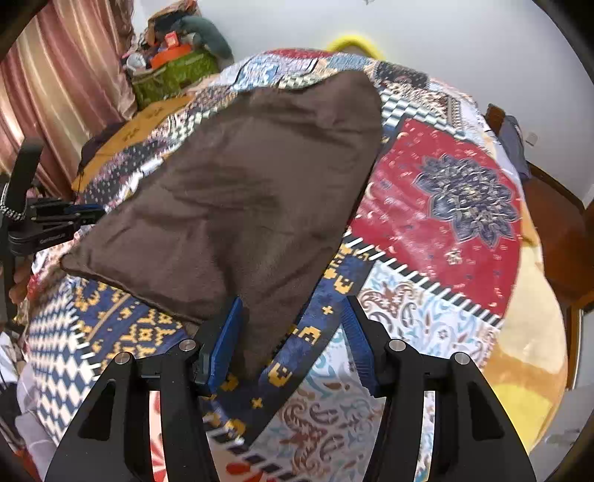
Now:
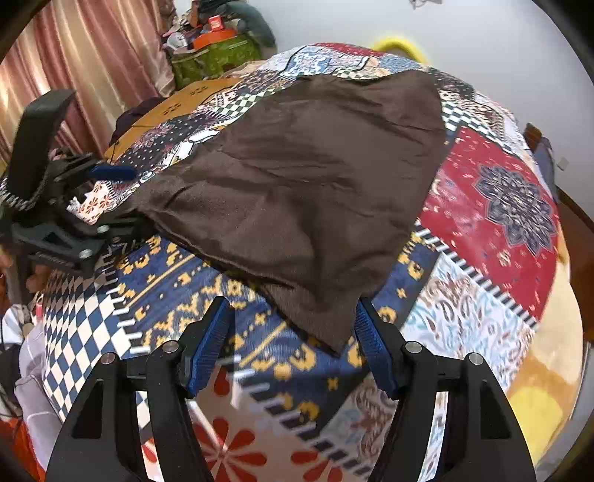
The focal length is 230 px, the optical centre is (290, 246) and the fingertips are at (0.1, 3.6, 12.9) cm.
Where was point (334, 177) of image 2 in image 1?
[259, 197]
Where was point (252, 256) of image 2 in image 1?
[173, 294]
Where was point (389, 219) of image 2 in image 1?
[313, 234]
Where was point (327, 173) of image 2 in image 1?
[252, 194]
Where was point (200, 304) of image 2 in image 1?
[137, 333]
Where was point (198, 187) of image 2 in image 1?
[135, 227]
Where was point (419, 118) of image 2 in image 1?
[352, 120]
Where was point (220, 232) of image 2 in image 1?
[148, 272]
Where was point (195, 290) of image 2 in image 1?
[133, 321]
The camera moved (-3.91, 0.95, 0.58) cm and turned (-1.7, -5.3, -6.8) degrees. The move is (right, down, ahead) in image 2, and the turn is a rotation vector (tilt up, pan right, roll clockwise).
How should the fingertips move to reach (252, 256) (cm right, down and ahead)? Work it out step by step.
Match in image 1: (173, 294)
Lens distortion: too large to triangulate
Depth ≈ 13.1 cm
Right of the camera = (x - centre x) × depth / focal length = (252 - 290) × 13.1 / 230 = -2.2 cm
Down from the camera = (y - centre y) × depth / focal length = (256 - 246) × 13.1 / 230 = 0.6 cm
Offset = (right, down, depth) - fingertips = (-2.2, 0.6, 13.1) - (0.1, 3.6, 12.9) = (-2.3, -3.0, 0.2) cm
If I closed now, would that point be between the fingertips? no
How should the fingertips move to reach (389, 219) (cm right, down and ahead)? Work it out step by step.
Match in image 1: (313, 234)
Lens distortion: too large to triangulate
Depth ≈ 15.4 cm
Right of the camera ≈ 7.2 cm
Down from the camera ≈ -1.9 cm
Offset = (right, down, depth) - fingertips = (7.2, -1.9, 15.4) - (0.1, 3.6, 12.9) = (7.1, -5.5, 2.5) cm
If I closed now, would that point be between the fingertips? no
